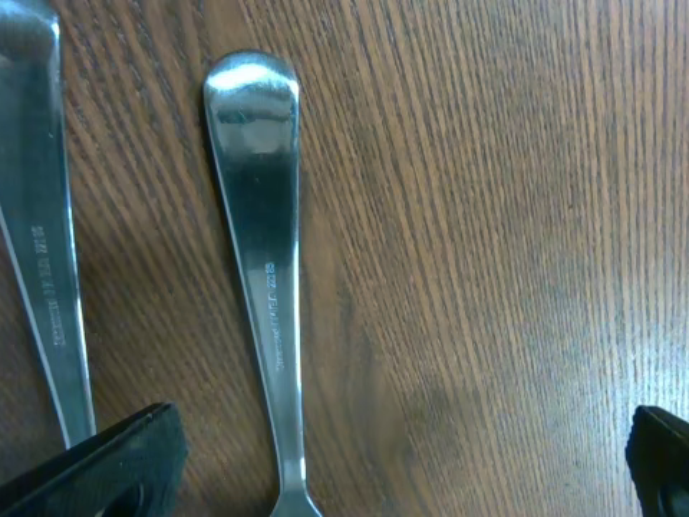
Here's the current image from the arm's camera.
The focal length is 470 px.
### Tell me which way, left or right, the TCP should go for the steel spoon at 0,30.
Left.

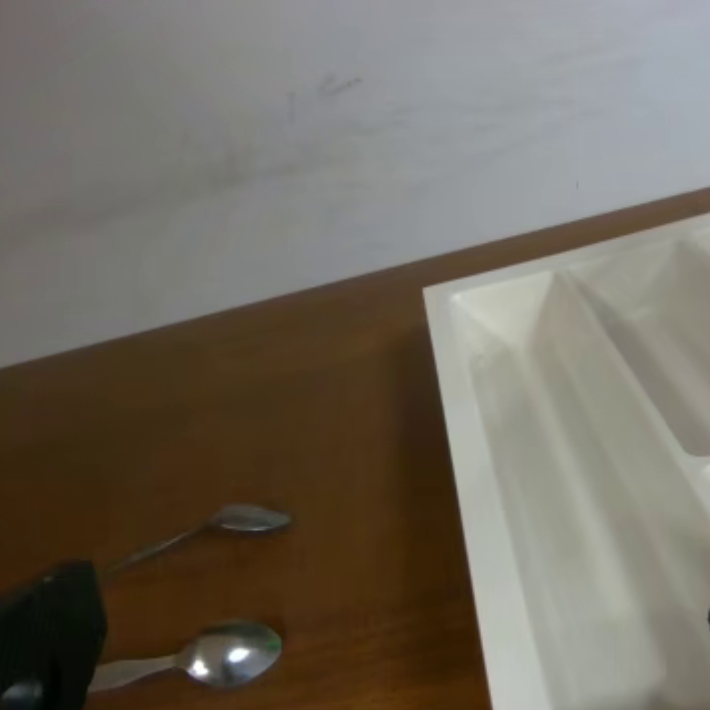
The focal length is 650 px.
### Tell me which way, left or right, the TCP should go for the white container at 697,415.
Right.

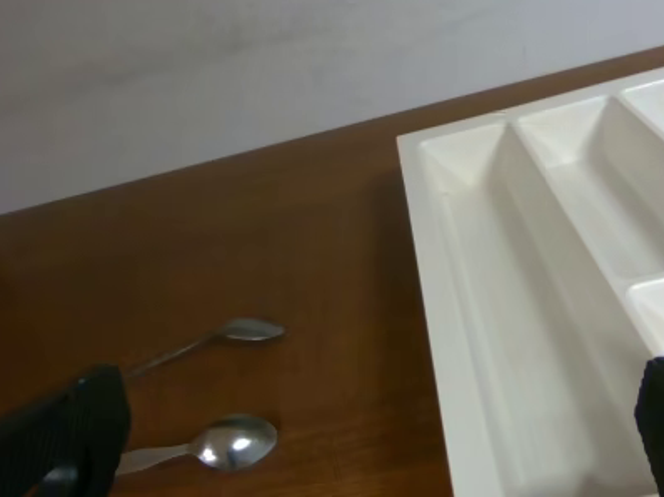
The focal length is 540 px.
### Tell me which way, left or right, the TCP should go for the spoon at 236,444.
Left.

